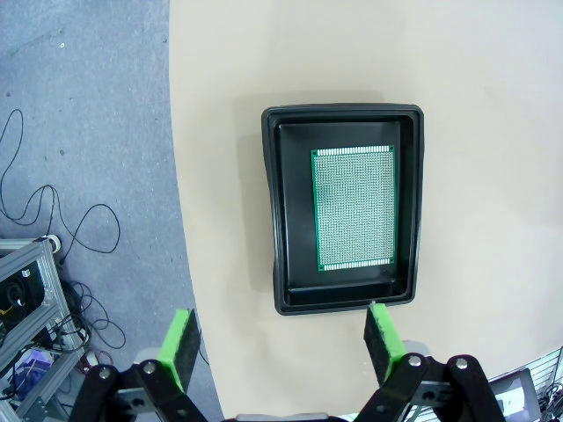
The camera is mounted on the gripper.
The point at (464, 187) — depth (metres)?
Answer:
0.295 m, roughly.
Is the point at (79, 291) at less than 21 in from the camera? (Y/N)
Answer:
N.
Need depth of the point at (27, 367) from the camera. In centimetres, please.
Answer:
Close to 126.0 cm.
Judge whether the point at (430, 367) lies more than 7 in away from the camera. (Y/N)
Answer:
N.
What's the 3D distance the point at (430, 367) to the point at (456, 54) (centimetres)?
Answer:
Straight line: 30.2 cm.
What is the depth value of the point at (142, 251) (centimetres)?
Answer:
The camera is 121.9 cm from the point at (142, 251).
